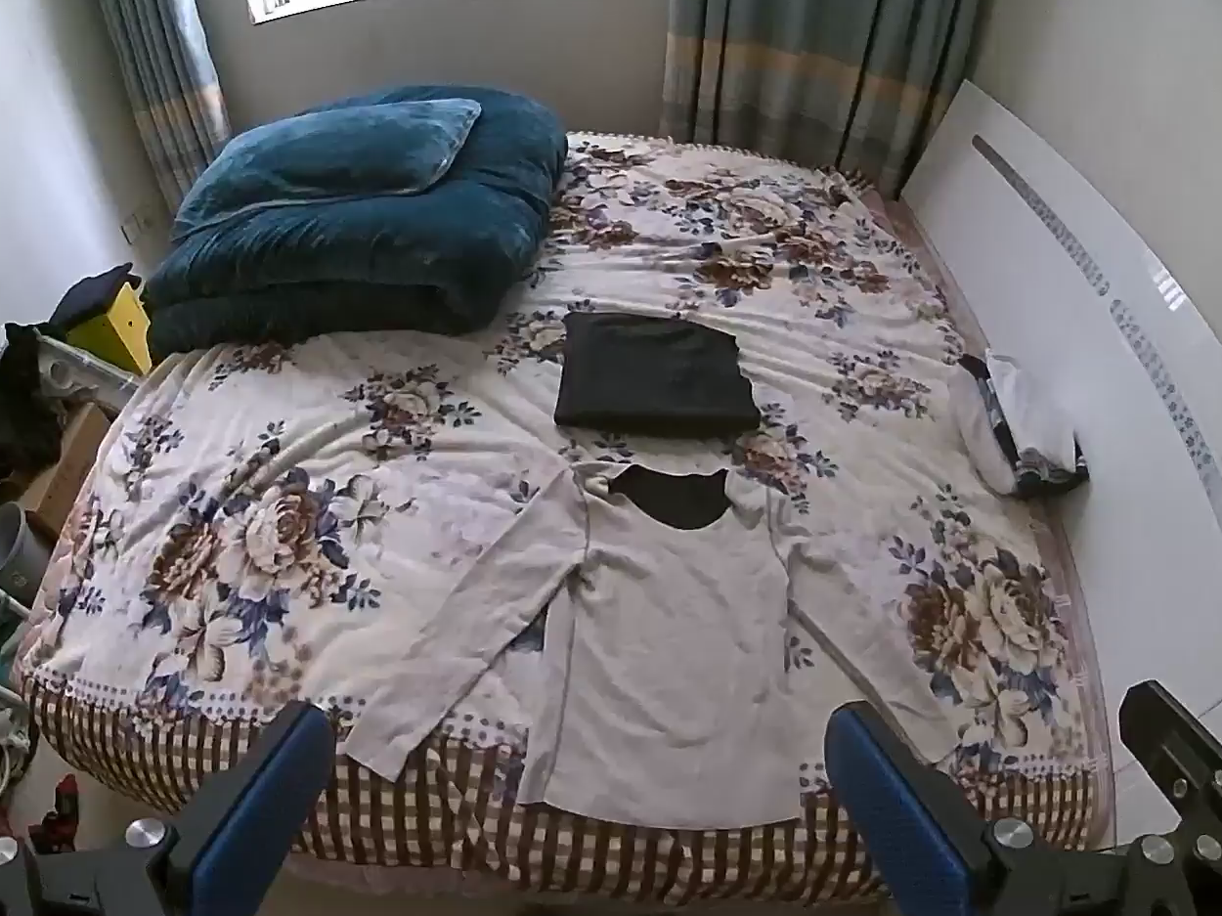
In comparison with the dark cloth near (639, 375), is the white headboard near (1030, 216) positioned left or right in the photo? right
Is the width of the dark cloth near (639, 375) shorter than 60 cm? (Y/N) Y
